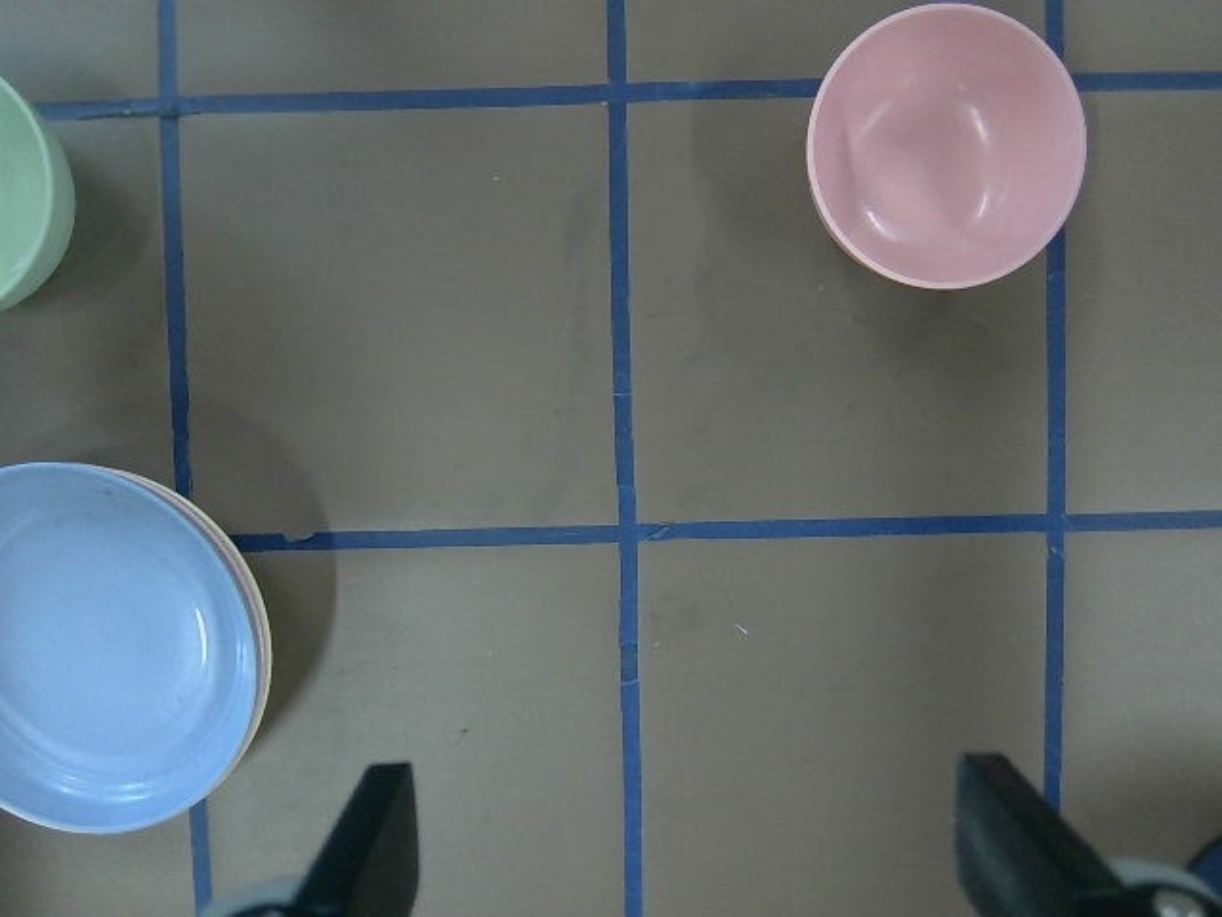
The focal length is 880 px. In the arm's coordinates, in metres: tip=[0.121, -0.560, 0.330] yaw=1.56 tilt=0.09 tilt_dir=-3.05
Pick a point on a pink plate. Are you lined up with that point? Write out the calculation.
Pink plate: pixel (948, 125)
Going straight down, the gripper lands at: (645, 563)
Offset right in the image ≈ 0.163 m
Offset up in the image ≈ 0.233 m
Image right, in the arm's axes = (cos(yaw), sin(yaw)) = (cos(1.56), sin(1.56)) = (0.011, 1.000)
Image up, in the arm's axes = (-sin(yaw), cos(yaw)) = (-1.000, 0.011)
Move = offset right × image right + offset up × image up = 0.163 × (0.011, 1.000) + 0.233 × (-1.000, 0.011) = (-0.231, 0.166) m
Goal = tip + move = (0.121, -0.560) + (-0.231, 0.166) = (-0.110, -0.394) m
Distance to move = √((-0.231)² + 0.166²) = 0.284 m
Lined up (within 0.02 m)? 0.284 ≥ 0.02, so no
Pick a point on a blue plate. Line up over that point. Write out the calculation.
Blue plate: pixel (128, 640)
Going straight down, the gripper lands at: (645, 563)
Offset right in the image ≈ -0.288 m
Offset up in the image ≈ -0.038 m
Image right, in the arm's axes = (cos(yaw), sin(yaw)) = (cos(1.56), sin(1.56)) = (0.011, 1.000)
Image up, in the arm's axes = (-sin(yaw), cos(yaw)) = (-1.000, 0.011)
Move = offset right × image right + offset up × image up = -0.288 × (0.011, 1.000) + (-0.038) × (-1.000, 0.011) = (0.035, -0.288) m
Goal = tip + move = (0.121, -0.560) + (0.035, -0.288) = (0.156, -0.848) m
Distance to move = √(0.035² + (-0.288)²) = 0.290 m
Lined up to begin with (within 0.02 m)? 0.290 ≥ 0.02, so no
